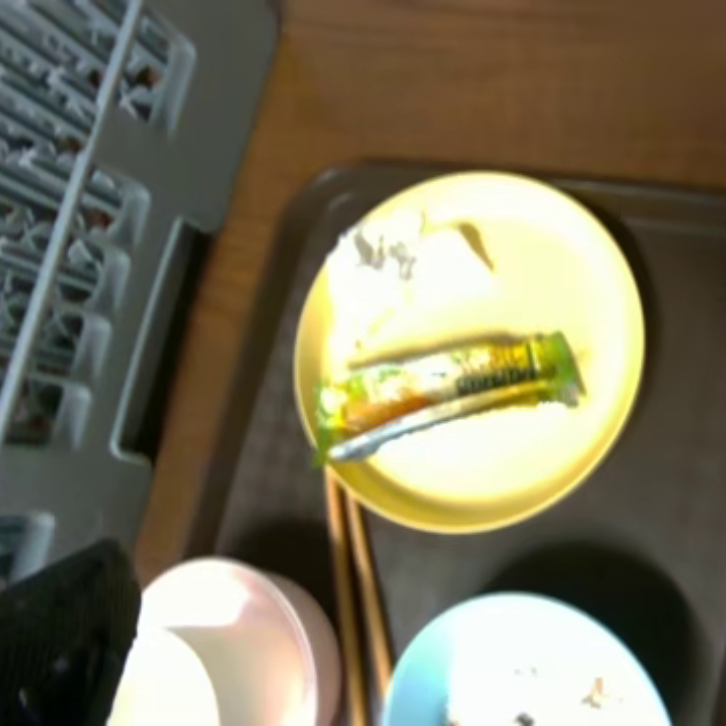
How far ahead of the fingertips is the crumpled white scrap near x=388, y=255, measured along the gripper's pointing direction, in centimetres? 27.6
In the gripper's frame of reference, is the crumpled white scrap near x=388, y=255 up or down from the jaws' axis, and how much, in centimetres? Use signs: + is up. -2.5
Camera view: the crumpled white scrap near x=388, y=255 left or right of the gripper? left
